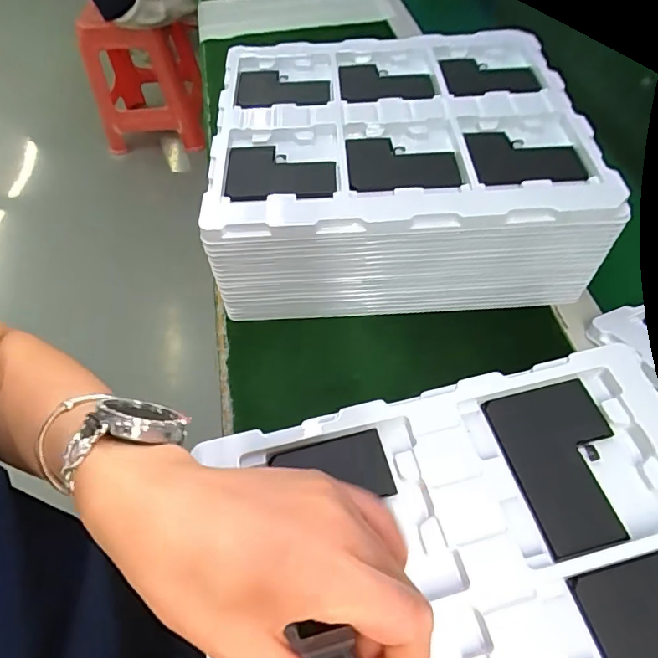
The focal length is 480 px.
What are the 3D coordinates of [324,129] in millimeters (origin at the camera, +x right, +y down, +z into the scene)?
(-4, -177, 426)

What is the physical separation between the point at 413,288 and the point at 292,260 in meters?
0.11

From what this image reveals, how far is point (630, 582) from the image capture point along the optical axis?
0.23m

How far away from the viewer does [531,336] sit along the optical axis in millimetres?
433

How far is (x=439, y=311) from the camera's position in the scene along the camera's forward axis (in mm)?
439

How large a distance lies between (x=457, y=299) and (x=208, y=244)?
21.8 centimetres

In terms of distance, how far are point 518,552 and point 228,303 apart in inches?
11.37

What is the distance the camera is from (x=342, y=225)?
35.5cm

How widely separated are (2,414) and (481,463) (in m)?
0.28

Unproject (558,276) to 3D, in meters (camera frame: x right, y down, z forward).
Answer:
(0.194, -0.044, 0.406)

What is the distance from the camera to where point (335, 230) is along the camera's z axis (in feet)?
1.17

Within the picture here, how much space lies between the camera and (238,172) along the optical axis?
398 mm

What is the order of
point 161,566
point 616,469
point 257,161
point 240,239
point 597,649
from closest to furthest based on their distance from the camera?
point 161,566 < point 597,649 < point 616,469 < point 240,239 < point 257,161

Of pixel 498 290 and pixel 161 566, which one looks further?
pixel 498 290

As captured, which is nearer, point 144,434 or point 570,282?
point 144,434

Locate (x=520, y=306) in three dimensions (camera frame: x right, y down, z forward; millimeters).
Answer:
(173, -20, 436)

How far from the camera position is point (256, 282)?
397 mm

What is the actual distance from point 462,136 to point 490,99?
0.191 feet

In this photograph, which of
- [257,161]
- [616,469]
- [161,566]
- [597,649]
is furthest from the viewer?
[257,161]

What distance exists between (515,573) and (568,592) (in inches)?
1.09

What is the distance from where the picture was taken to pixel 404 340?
44.6 cm

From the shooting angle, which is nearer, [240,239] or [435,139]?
[240,239]

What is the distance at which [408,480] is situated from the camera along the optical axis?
0.877 ft
